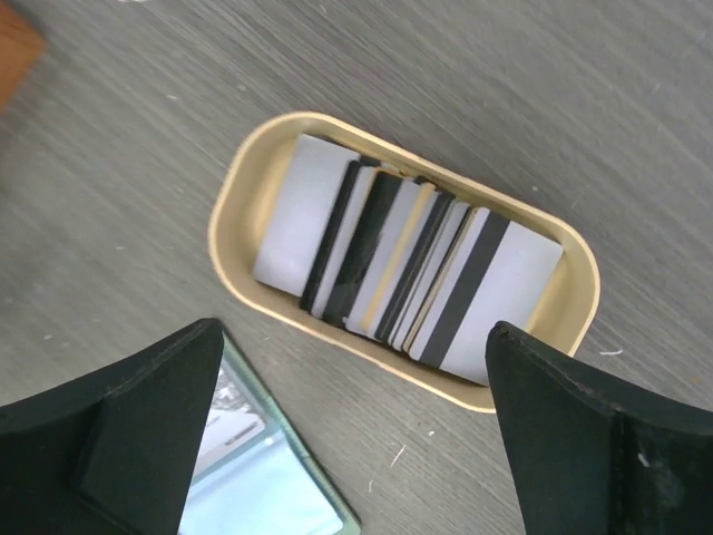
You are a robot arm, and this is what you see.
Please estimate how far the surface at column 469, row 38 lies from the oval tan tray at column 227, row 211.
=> 0.159 metres
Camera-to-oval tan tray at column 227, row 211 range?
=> 0.250 metres
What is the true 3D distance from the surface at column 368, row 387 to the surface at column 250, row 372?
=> 0.072 metres
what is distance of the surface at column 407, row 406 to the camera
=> 0.284 metres
